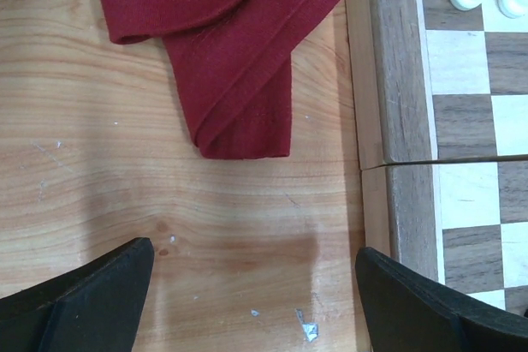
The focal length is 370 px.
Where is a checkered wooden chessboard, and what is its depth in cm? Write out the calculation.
Pixel: (524, 212)
Endpoints: (522, 161), (527, 307)
Size in the image = √((527 - 522)² + (307 - 161)²) = 146 px
Actual size ≈ 6.8 cm
Depth = focal length · actual size / size in the image = 370 · 6.8 / 146 = 17.2 cm
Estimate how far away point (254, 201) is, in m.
0.17
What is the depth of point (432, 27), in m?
0.16
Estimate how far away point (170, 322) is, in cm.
16.5
